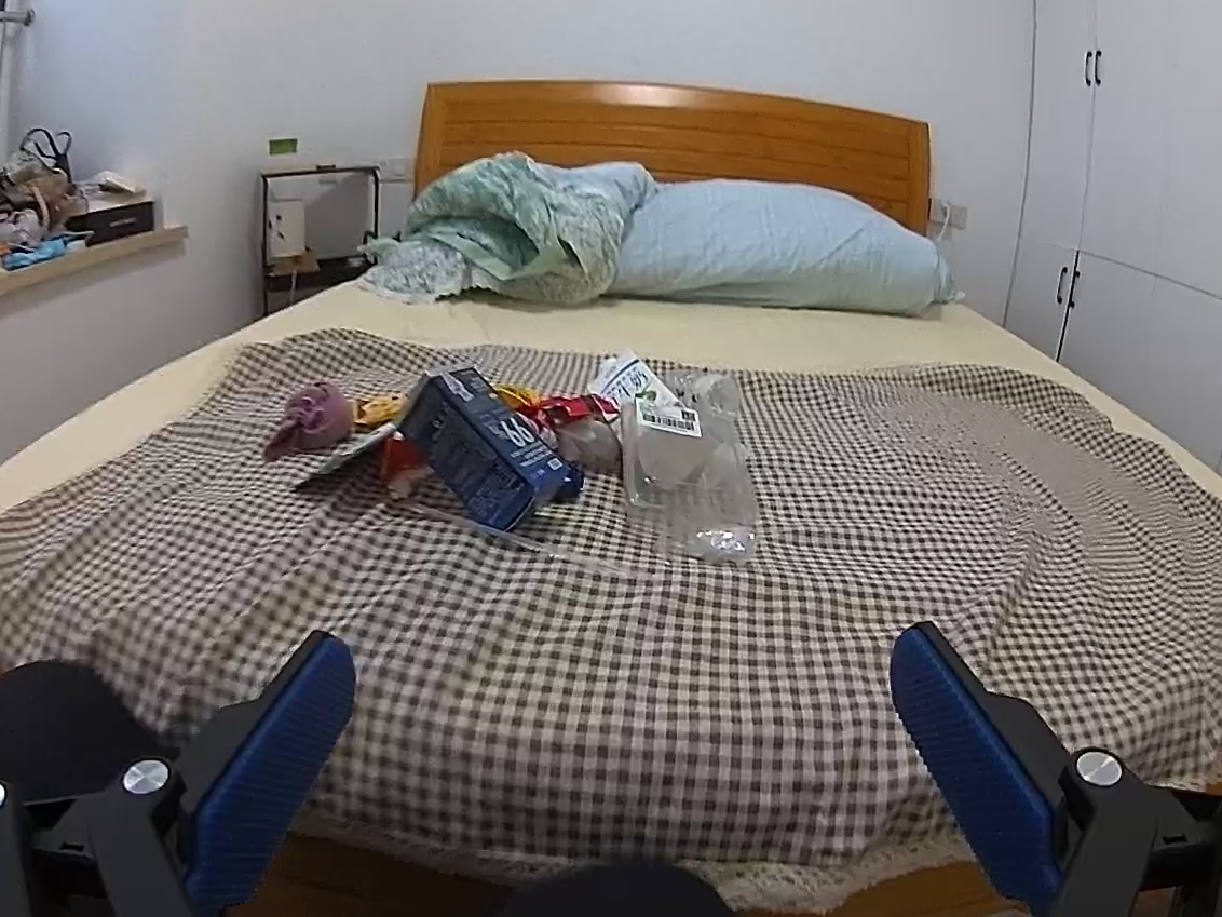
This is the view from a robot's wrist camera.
Input: how wide the dark blue carton is? Give it in centimetres. Roughly is fine.
Output: 8 centimetres
Input: The pillow at pixel x=710, y=242 is how far from the camera? Give it in centimetres. Roughly is fine.
Output: 150 centimetres
Input: I'd like the real length of the dark blue carton, please. Give it in centimetres. Roughly is fine.
Output: 13 centimetres
Input: please estimate depth for the dark blue carton
Give it in centimetres. Roughly is fine.
Output: 49 centimetres
